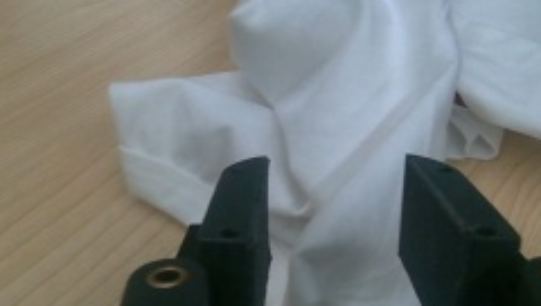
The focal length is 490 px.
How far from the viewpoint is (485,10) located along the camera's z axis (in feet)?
0.717

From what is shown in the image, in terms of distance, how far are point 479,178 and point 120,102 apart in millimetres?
151

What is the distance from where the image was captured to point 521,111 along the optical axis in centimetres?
17.6

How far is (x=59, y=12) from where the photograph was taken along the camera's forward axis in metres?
0.277

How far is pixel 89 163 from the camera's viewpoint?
209 millimetres

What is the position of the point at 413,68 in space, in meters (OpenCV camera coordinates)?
(0.051, -0.030, 0.174)

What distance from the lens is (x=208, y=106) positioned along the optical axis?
0.638ft

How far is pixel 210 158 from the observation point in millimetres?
193

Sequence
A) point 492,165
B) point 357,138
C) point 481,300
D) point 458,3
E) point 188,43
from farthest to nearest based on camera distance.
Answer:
1. point 188,43
2. point 458,3
3. point 492,165
4. point 357,138
5. point 481,300

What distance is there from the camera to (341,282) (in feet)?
0.473

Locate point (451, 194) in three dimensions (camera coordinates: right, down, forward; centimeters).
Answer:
(3.2, 0.7, 8.5)

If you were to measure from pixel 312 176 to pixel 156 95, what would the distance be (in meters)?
0.077

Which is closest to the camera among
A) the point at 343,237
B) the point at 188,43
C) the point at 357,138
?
the point at 343,237

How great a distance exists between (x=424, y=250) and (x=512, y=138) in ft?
0.471

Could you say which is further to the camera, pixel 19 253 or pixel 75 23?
pixel 75 23

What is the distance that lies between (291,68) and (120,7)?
13.5 cm

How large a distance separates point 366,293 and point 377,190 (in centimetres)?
3.4

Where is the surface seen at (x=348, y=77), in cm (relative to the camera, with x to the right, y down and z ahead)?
(2.8, -2.7, 17.6)

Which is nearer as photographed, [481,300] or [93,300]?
[481,300]

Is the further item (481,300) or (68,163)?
(68,163)

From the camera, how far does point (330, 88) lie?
0.582 ft

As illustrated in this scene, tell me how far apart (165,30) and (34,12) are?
0.078m

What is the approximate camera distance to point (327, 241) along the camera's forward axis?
135 millimetres
